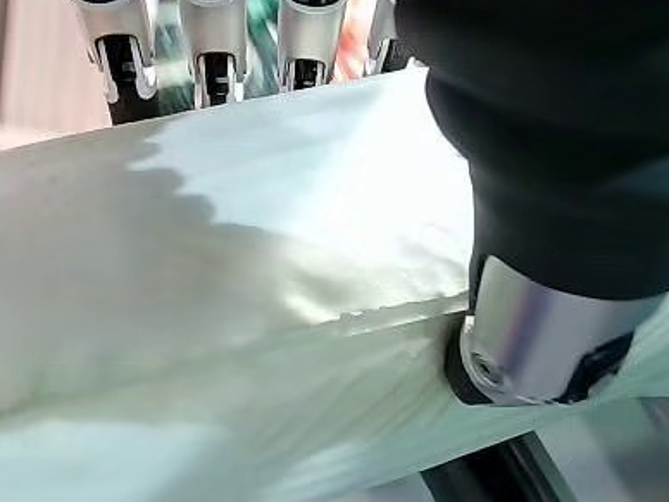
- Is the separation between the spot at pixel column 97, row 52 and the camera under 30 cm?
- yes
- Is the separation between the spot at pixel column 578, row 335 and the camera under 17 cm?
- yes
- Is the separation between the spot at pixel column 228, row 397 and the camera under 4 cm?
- no
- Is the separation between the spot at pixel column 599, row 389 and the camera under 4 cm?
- no
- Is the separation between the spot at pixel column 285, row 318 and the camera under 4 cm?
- no
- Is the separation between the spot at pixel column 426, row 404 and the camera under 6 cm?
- no
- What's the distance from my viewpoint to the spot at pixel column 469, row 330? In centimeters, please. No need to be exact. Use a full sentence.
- The spot at pixel column 469, row 330 is at a depth of 9 cm.
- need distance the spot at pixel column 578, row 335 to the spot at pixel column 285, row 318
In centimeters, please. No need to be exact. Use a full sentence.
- The real-world distance between the spot at pixel column 578, row 335 and the spot at pixel column 285, row 318 is approximately 4 cm.
